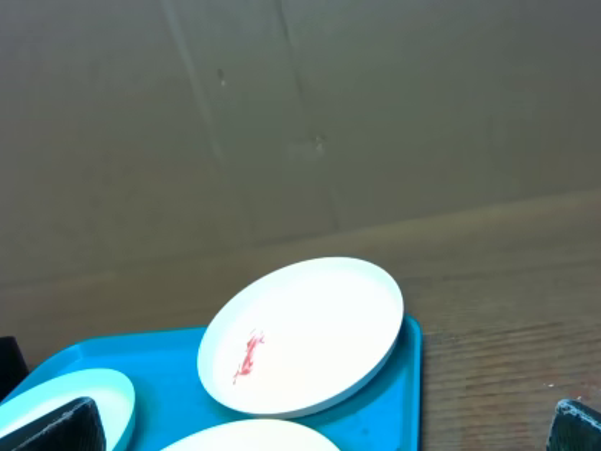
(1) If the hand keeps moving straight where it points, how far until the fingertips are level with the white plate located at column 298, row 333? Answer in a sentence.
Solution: The remaining forward travel before the fingers are even with the white plate located at column 298, row 333 is 0.291 m.
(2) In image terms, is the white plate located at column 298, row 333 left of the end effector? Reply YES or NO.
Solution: YES
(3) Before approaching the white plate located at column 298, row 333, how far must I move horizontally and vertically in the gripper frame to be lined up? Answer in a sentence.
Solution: Aligning the claw with the white plate located at column 298, row 333 in the end effector's frame takes 0.025 m to the left and 0.173 m down.
